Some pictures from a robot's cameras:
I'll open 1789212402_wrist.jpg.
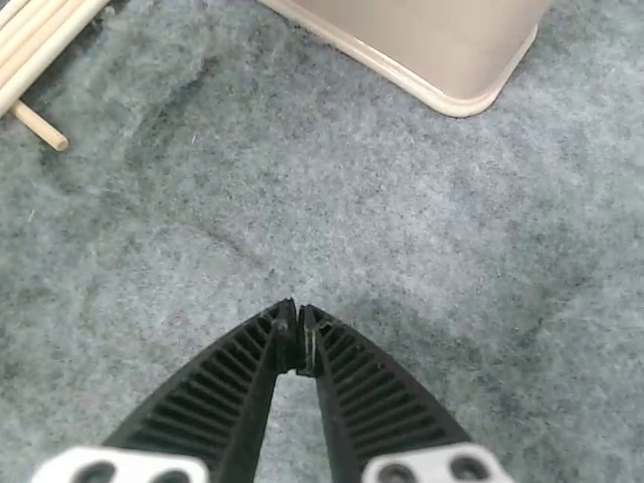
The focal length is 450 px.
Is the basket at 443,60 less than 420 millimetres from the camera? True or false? true
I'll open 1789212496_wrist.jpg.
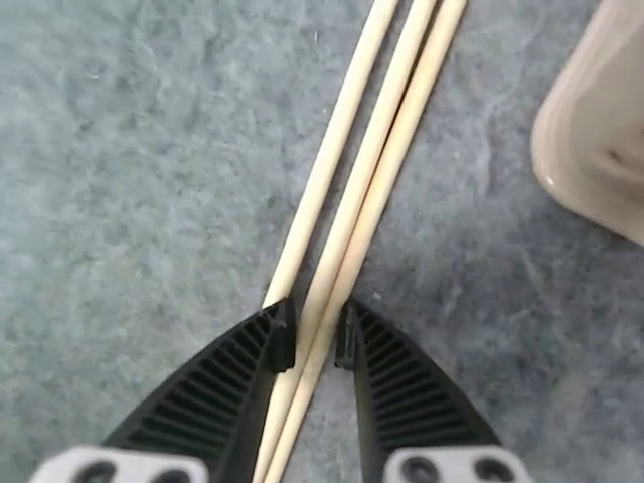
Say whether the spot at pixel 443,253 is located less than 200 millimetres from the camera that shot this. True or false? true
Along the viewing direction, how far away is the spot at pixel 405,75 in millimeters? approximately 122 millimetres
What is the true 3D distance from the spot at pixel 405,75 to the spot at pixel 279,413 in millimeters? approximately 98 millimetres
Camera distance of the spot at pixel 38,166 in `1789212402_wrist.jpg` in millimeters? approximately 165 millimetres
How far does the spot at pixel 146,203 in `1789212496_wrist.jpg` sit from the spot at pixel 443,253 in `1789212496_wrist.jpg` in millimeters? approximately 89 millimetres
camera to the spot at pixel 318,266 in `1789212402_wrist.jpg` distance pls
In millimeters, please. approximately 164 millimetres
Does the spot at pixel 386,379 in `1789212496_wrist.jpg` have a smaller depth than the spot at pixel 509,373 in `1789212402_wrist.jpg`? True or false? true
